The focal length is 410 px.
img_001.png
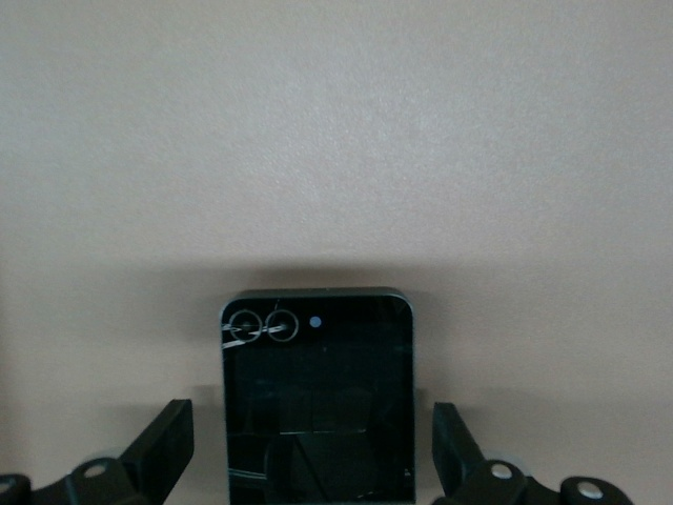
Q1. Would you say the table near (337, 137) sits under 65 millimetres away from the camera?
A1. No

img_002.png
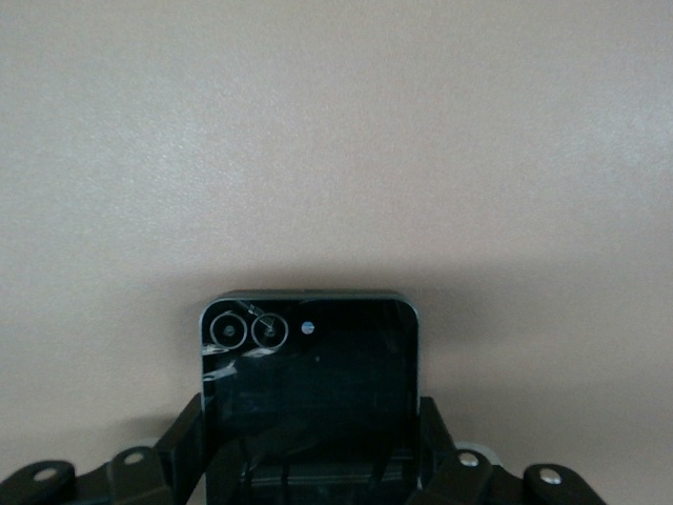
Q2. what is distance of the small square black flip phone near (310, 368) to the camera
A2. 131 millimetres

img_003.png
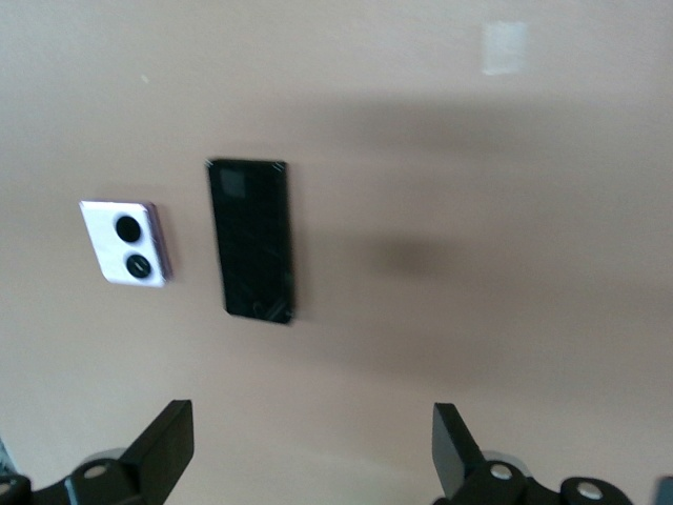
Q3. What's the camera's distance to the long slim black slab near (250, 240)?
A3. 365 millimetres

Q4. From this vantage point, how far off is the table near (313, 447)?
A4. 482 millimetres

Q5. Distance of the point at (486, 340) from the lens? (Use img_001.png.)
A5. 161 millimetres

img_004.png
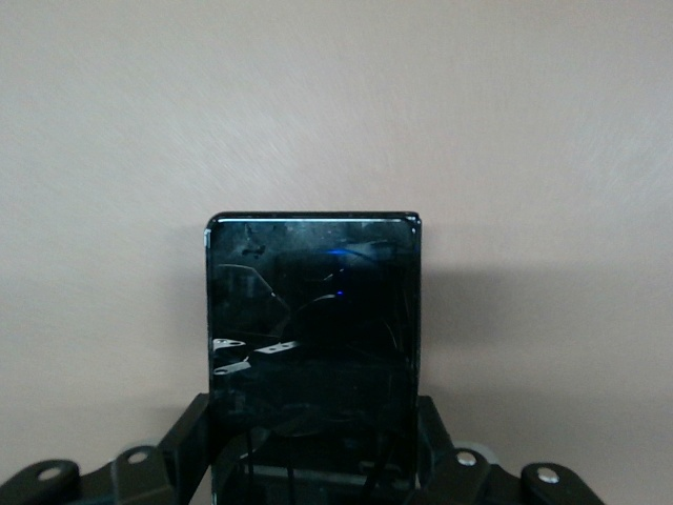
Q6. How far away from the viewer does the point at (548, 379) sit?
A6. 165 millimetres

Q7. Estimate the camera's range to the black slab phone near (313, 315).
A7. 131 millimetres

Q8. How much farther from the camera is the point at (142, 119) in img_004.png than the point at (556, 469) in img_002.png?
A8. 51 millimetres

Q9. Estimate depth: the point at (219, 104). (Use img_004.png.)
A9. 153 millimetres

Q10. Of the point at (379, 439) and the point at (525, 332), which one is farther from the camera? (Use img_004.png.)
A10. The point at (525, 332)

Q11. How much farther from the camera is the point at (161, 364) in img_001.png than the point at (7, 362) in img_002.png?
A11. 24 millimetres

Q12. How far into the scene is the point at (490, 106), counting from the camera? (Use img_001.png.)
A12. 153 millimetres

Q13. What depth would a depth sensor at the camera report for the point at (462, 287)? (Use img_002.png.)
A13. 155 millimetres

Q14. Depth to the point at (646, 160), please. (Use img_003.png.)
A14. 271 millimetres

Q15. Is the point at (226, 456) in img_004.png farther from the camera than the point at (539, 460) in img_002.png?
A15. No

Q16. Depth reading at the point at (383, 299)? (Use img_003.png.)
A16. 369 millimetres

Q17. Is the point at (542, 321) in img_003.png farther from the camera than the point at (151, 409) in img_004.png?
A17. Yes

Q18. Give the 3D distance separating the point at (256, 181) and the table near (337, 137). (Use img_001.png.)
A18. 35 millimetres

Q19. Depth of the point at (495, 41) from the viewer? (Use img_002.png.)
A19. 151 millimetres

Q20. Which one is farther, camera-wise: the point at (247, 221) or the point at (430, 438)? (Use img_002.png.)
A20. The point at (247, 221)

